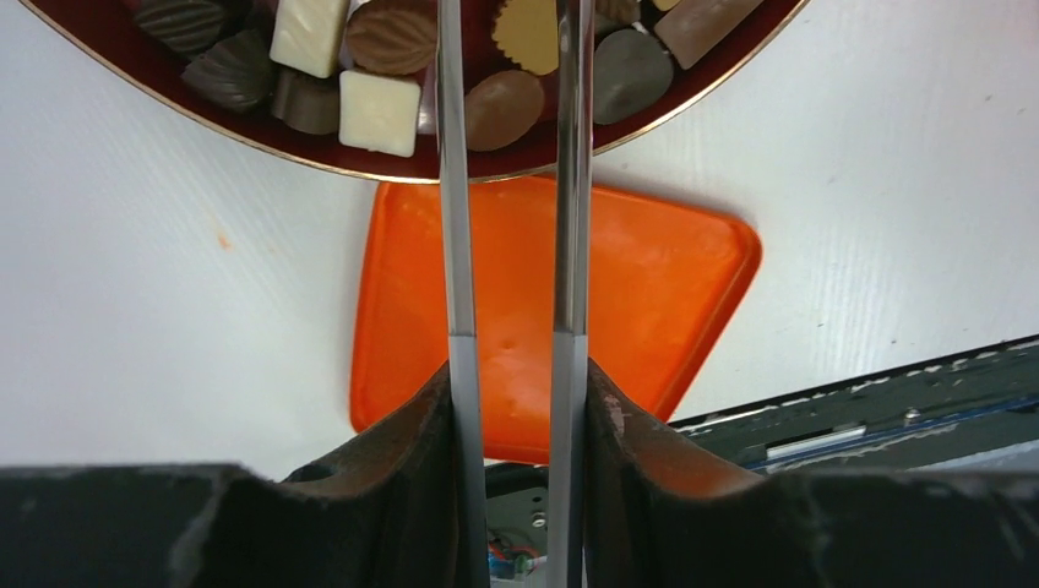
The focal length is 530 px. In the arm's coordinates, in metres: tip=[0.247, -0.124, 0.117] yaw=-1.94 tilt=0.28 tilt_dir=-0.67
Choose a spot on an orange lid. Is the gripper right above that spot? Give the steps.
Orange lid: at (676, 254)
Spot straight below the gripper: (502, 204)
Offset right in the picture ≈ 0.085 m
Offset up in the picture ≈ -0.031 m
Picture right, in the arm's axes = (cos(yaw), sin(yaw)) = (cos(-1.94), sin(-1.94)) = (-0.361, -0.933)
Picture up, in the arm's axes = (-sin(yaw), cos(yaw)) = (0.933, -0.361)
Move = offset right × picture right + offset up × picture up = 0.085 × (-0.361, -0.933) + (-0.031) × (0.933, -0.361) = (-0.060, -0.068) m
Goal = tip + move = (0.247, -0.124) + (-0.060, -0.068) = (0.187, -0.192) m
Distance to move = √((-0.060)² + (-0.068)²) = 0.091 m
Lined up (within 0.02 m)? 0.091 ≥ 0.02, so no
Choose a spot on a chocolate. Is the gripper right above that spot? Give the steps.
Chocolate: at (506, 97)
Spot straight below the gripper: (502, 204)
Offset right in the picture ≈ 0.003 m
Offset up in the picture ≈ 0.050 m
Picture right, in the arm's axes = (cos(yaw), sin(yaw)) = (cos(-1.94), sin(-1.94)) = (-0.361, -0.933)
Picture up, in the arm's axes = (-sin(yaw), cos(yaw)) = (0.933, -0.361)
Move = offset right × picture right + offset up × picture up = 0.003 × (-0.361, -0.933) + 0.050 × (0.933, -0.361) = (0.046, -0.021) m
Goal = tip + move = (0.247, -0.124) + (0.046, -0.021) = (0.293, -0.145) m
Distance to move = √(0.046² + (-0.021)²) = 0.051 m
Lined up (within 0.02 m)? 0.051 ≥ 0.02, so no
